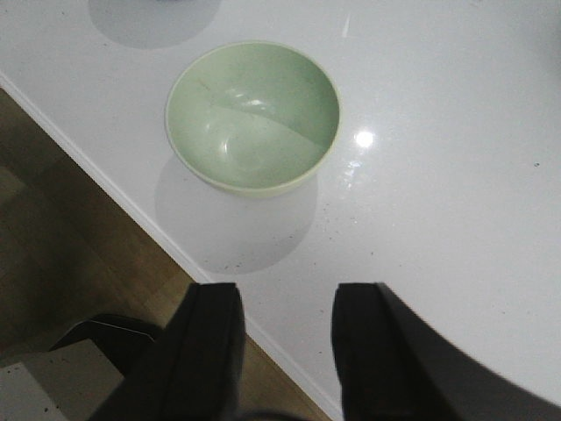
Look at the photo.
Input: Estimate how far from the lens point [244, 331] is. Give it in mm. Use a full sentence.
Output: The range from the camera to point [244, 331] is 113 millimeters.
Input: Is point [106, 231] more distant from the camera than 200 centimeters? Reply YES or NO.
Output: NO.
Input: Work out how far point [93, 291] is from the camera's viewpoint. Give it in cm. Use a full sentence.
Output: From where the picture was taken, point [93, 291] is about 111.8 centimeters away.
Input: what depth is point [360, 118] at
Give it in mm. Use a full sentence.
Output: Along the camera's viewing axis, point [360, 118] is 399 millimeters out.
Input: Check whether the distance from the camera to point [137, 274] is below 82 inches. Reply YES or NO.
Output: YES.
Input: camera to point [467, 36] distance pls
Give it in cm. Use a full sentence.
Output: Point [467, 36] sits 44.2 centimeters from the camera.
